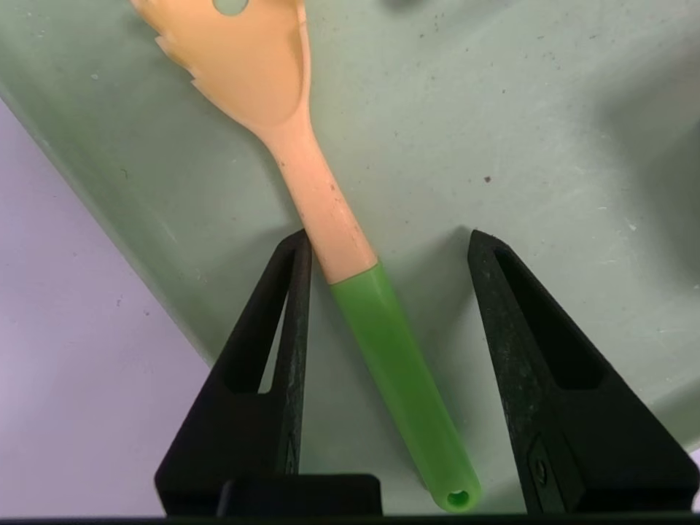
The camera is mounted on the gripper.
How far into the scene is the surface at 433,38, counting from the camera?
approximately 11.1 cm
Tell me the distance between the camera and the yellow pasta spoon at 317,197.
approximately 11.5 cm
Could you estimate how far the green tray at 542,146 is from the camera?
approximately 11.6 cm
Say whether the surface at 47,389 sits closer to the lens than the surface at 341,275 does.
no
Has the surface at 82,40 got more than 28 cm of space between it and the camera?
no
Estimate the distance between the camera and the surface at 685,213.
approximately 11.8 cm
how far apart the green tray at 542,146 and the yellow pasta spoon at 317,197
approximately 5.7 cm
